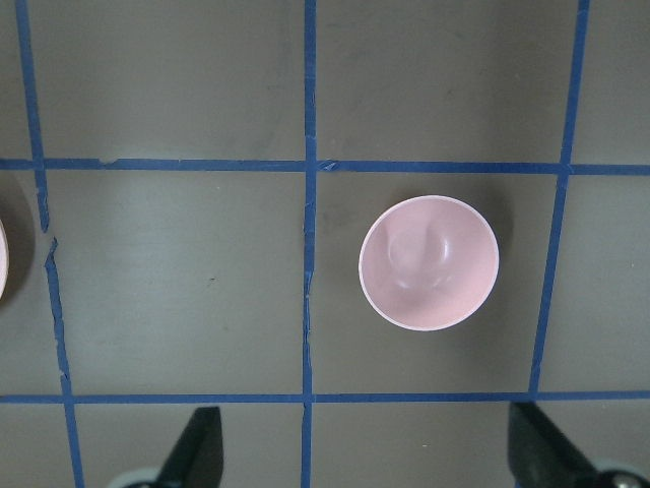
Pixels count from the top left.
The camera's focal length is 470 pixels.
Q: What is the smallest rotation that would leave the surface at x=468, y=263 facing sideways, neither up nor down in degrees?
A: 29°
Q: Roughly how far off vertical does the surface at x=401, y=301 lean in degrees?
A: 25°
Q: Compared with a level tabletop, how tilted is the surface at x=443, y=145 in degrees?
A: 0°
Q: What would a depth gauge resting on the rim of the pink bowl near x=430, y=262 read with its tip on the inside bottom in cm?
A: 5 centimetres
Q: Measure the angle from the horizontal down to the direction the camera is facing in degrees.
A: 75°
